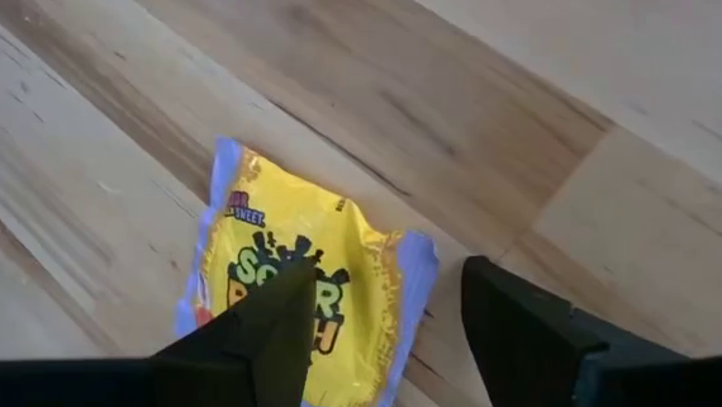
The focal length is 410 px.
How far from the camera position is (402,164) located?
10.8 cm

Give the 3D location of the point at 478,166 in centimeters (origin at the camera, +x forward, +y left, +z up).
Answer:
(10.0, -2.8, 0.9)

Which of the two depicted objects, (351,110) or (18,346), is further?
(18,346)

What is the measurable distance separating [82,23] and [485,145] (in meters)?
0.15

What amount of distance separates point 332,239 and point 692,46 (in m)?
0.09

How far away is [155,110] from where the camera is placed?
13.9 cm

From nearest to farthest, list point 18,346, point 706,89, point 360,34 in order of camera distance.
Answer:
1. point 706,89
2. point 360,34
3. point 18,346

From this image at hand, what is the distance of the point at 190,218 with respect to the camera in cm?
14.2

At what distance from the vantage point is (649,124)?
0.09 metres

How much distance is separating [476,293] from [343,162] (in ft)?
0.16

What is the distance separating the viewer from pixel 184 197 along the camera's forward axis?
0.14 m

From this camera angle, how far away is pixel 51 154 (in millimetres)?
167

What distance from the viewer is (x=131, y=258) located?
158 mm

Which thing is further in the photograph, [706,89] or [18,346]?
[18,346]

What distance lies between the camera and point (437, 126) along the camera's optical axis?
102mm

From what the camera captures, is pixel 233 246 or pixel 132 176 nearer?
pixel 233 246

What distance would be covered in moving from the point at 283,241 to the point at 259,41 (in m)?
0.06

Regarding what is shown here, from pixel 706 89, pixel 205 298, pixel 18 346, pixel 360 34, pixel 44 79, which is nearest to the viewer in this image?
pixel 706 89

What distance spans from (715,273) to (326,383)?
9.6cm

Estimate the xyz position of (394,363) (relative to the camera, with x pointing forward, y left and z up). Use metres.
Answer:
(0.112, -0.009, -0.043)

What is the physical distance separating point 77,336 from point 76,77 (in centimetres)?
11.4

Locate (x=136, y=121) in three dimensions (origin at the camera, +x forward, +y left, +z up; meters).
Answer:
(0.144, 0.080, 0.029)

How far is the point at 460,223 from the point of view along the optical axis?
4.11 inches
